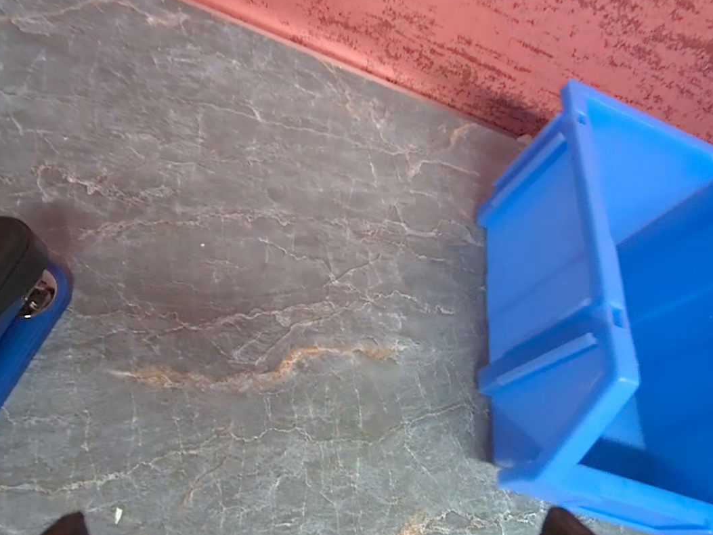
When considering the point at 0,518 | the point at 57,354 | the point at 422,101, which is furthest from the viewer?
the point at 422,101

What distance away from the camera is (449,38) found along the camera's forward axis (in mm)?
434

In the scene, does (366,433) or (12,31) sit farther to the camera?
(12,31)

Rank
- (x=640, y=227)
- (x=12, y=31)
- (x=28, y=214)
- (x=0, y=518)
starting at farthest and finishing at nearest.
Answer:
1. (x=640, y=227)
2. (x=12, y=31)
3. (x=28, y=214)
4. (x=0, y=518)

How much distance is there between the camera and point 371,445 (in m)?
0.27

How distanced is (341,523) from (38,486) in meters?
0.15

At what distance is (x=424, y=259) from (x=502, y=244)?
58 millimetres

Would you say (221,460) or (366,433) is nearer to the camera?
(221,460)

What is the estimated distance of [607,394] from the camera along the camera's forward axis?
21.6cm

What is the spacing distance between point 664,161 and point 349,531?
32.3 cm

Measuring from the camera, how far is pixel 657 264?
0.38 meters

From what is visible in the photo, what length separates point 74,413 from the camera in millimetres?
220

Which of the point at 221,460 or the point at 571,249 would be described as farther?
the point at 571,249

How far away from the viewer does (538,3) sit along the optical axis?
15.87 inches

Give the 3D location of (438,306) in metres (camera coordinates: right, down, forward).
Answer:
(0.058, 0.027, 0.342)

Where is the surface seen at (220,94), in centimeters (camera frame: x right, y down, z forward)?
(-10.9, -12.8, 35.6)

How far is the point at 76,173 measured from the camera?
0.28 meters

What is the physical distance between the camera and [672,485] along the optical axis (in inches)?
12.68

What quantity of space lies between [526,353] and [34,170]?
32.0cm

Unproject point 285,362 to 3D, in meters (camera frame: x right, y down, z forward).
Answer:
(-0.045, 0.055, 0.277)

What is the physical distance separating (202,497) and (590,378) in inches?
7.91

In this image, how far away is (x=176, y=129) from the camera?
0.33 meters

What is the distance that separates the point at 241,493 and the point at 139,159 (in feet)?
0.69
